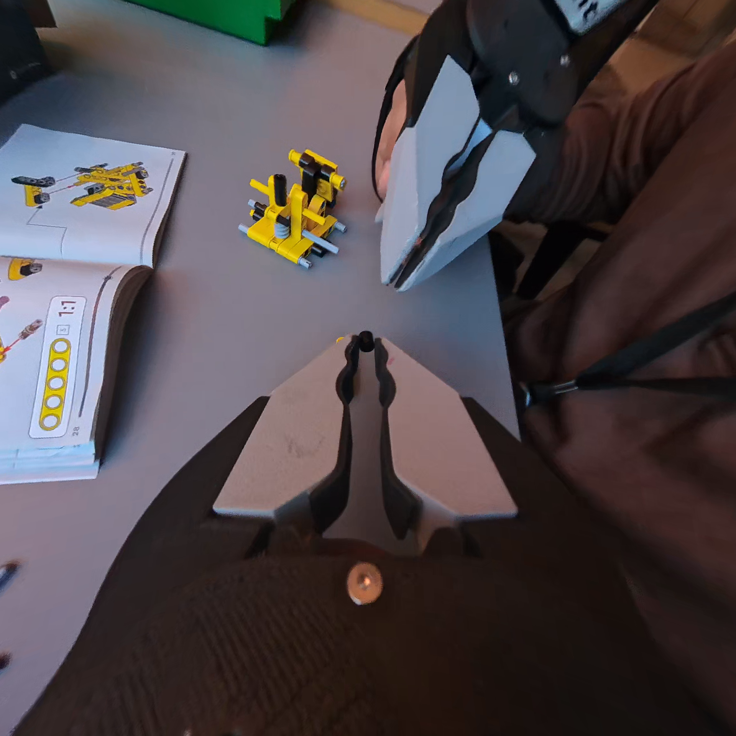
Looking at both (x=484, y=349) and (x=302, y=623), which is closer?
(x=302, y=623)

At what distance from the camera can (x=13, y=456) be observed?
126 millimetres

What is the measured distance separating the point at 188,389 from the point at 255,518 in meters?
0.121

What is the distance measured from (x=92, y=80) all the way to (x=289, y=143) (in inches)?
6.33

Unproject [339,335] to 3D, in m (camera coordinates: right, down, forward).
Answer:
(-0.018, -0.021, 0.196)

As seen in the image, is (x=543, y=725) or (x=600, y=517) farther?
(x=600, y=517)

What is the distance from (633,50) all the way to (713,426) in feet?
15.938

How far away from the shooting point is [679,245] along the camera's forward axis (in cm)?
20.5

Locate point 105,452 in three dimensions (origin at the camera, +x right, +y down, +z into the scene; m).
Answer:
(-0.119, 0.038, 0.140)

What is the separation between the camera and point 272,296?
198 millimetres

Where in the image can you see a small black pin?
(365,341)

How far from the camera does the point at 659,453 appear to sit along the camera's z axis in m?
0.186

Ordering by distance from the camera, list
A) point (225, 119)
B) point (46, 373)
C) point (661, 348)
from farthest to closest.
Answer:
point (225, 119) → point (661, 348) → point (46, 373)

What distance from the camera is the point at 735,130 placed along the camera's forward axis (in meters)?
0.196

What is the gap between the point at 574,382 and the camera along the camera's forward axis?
22.8 centimetres

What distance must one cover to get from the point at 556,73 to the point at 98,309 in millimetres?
250

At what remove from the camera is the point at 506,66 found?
14.3cm

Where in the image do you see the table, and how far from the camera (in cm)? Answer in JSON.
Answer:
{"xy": [223, 119], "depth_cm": 26.8}

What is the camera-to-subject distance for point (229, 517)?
0.064m
